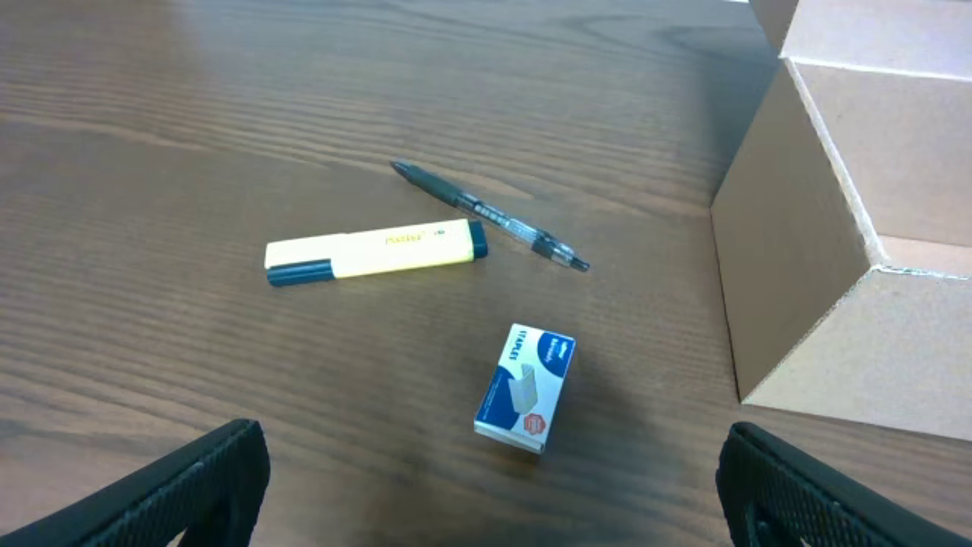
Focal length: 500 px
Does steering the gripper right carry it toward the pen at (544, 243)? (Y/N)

Y.

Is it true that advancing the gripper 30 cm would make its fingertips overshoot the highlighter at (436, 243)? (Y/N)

Y.

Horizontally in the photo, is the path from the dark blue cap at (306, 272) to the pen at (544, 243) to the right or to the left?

Right.

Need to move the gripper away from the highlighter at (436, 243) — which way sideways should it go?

Right.

